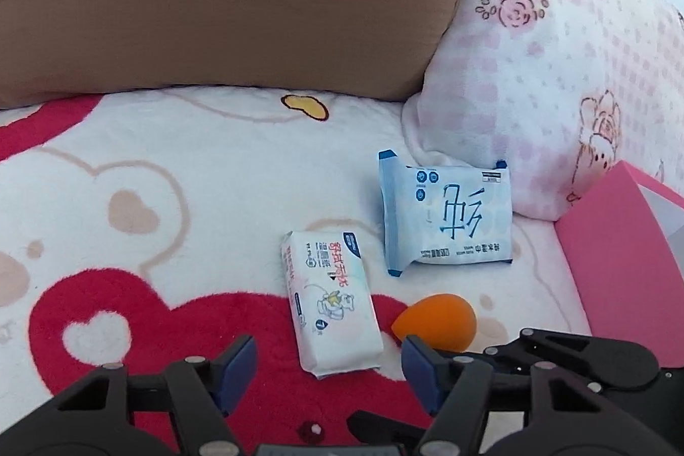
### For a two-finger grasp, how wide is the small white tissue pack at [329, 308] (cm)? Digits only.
4.5

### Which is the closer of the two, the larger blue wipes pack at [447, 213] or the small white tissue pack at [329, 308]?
small white tissue pack

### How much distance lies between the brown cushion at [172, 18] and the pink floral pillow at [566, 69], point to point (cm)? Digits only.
33.8

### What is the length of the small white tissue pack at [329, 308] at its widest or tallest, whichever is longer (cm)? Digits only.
8.0

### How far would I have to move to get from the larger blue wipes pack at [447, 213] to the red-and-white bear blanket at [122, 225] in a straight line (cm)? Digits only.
21.0

